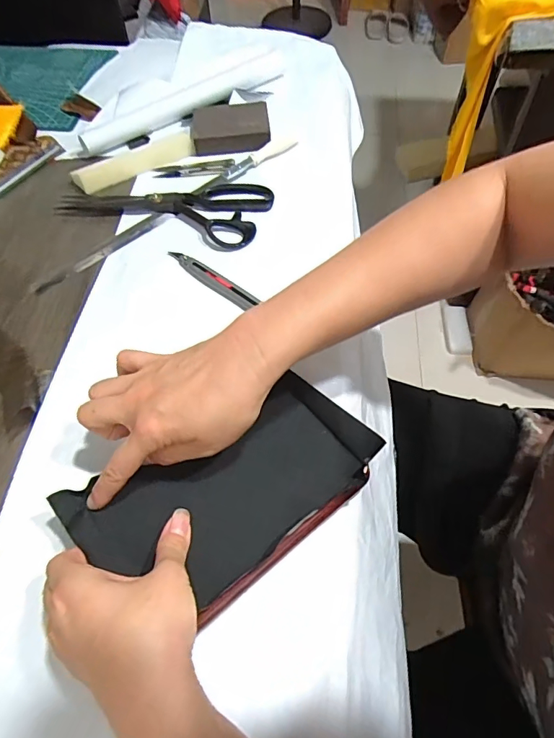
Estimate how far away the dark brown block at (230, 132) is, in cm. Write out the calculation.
Edge pixels: (189, 132), (269, 125)
Real size across the line of sight: about 10.3 cm
Size in pixels = sqrt((269 - 189)^2 + (132 - 125)^2) = 80 px
Focal length: about 460 px
Distance from the camera = focal length * real size / size in pixels = 460 * 10.3 / 80 = 59.2 cm
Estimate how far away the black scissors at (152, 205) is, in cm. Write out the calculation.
Edge pixels: (56, 209), (271, 209)
Real size across the line of sight: about 24.5 cm
Size in pixels = 271 - 56 = 215 px
Distance from the camera = focal length * real size / size in pixels = 460 * 24.5 / 215 = 52.4 cm
